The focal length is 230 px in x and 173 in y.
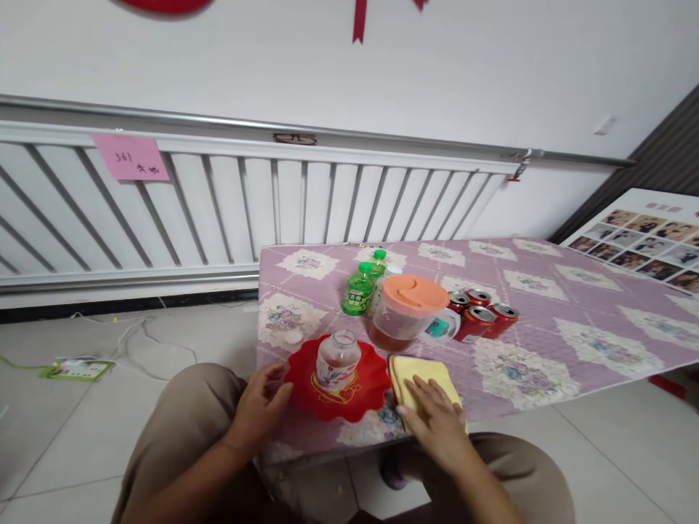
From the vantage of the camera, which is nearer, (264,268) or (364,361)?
(364,361)

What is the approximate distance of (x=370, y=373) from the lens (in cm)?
45.7

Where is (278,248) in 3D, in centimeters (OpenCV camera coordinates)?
(-28.9, -7.3, 91.0)

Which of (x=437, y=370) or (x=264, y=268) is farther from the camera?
(x=264, y=268)

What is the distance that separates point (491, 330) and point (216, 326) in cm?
110.5

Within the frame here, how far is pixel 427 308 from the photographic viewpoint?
15.97 inches

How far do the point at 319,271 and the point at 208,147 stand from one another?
0.584 meters

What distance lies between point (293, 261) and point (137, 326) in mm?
884

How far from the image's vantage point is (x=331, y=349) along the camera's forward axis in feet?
1.176

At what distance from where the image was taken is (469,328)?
546 mm

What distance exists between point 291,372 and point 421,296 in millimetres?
306

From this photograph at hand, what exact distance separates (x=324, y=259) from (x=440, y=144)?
68.9 centimetres

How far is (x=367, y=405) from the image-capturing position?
38.4 cm

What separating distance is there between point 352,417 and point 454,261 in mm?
819

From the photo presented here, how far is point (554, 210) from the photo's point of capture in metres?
1.570

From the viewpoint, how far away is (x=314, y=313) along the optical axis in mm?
599

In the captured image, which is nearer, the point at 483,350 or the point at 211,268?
the point at 483,350

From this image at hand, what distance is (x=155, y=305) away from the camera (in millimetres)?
1068

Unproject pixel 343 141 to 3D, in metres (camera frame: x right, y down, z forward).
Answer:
(-0.022, -0.515, 0.744)

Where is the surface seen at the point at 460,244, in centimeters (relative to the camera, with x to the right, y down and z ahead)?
(55.1, -11.9, 119.3)

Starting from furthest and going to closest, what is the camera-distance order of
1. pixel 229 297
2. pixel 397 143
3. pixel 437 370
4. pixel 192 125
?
pixel 229 297, pixel 397 143, pixel 192 125, pixel 437 370

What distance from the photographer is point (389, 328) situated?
0.465 m

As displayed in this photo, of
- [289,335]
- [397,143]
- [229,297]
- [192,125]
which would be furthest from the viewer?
[229,297]
